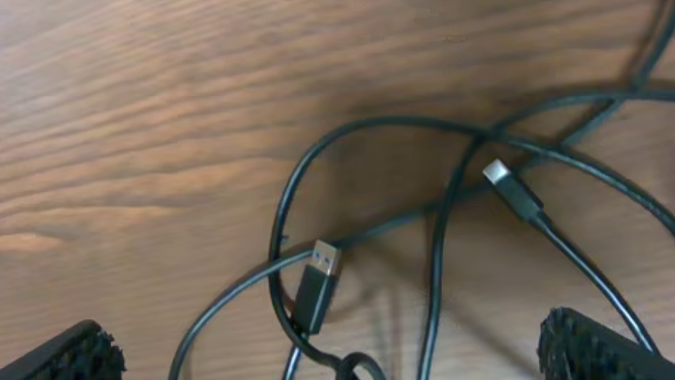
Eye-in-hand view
Prompt: closer to camera: the spot at (660,105) or the spot at (105,238)? Answer in a sentence.
Response: Comparing the spot at (660,105) and the spot at (105,238), the smaller distance from the camera belongs to the spot at (660,105).

Prompt: distance from the spot at (609,212) to the spot at (505,234)? Answer in a sentence.
Response: The actual distance between the spot at (609,212) and the spot at (505,234) is close to 4.0 cm.

Prompt: Find the distance between the spot at (505,234) and the camera. Answer in a sentence.
Response: The spot at (505,234) appears at a camera distance of 20.0 cm.

